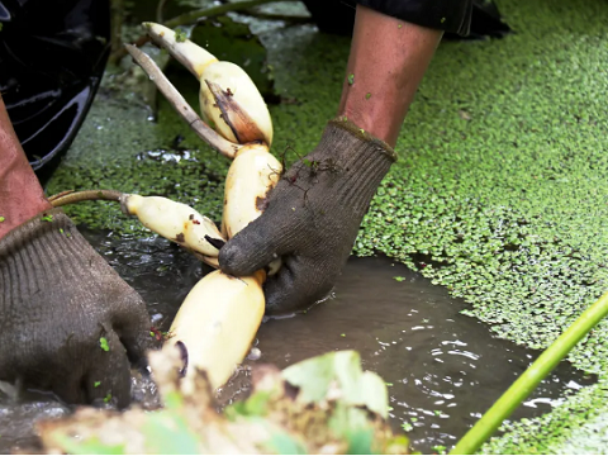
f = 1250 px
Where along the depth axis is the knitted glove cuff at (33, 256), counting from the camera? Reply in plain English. The camera is separated from the knitted glove cuff at (33, 256) by 39.0 in.
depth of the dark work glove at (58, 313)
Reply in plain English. The camera depth at the dark work glove at (58, 313) is 38.0 in.
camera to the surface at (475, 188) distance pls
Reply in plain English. In camera coordinates, the surface at (475, 188) has a depth of 51.4 in.
